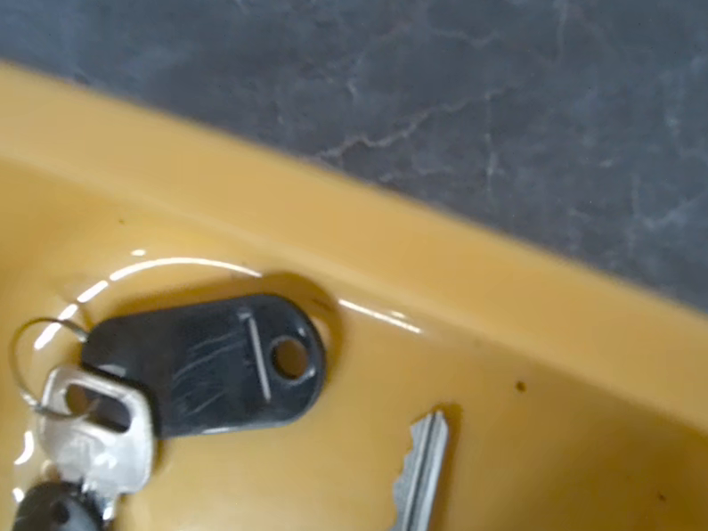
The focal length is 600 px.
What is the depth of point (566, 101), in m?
0.094
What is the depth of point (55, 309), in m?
0.109
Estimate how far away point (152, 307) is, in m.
0.109
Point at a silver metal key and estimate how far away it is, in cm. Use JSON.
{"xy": [103, 461], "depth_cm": 11.2}
